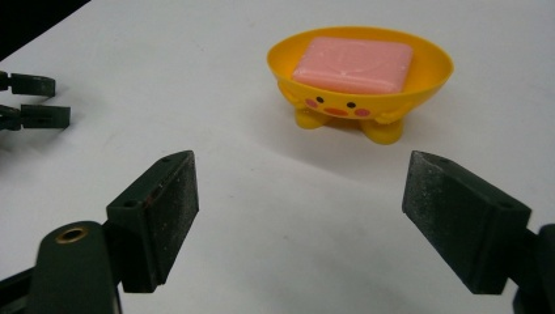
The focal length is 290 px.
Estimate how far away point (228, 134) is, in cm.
25.7
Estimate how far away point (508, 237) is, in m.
0.065
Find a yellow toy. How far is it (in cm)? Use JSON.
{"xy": [378, 110], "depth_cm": 18.3}
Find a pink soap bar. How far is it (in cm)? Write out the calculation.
Position in the image: (346, 66)
Edge pixels: (299, 62), (408, 70)
Size in the image = √((408 - 299)² + (70 - 62)²) = 109 px
True size ≈ 7.3 cm
Depth = focal length · true size / size in the image = 290 · 7.3 / 109 = 19.4 cm
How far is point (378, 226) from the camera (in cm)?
18.4
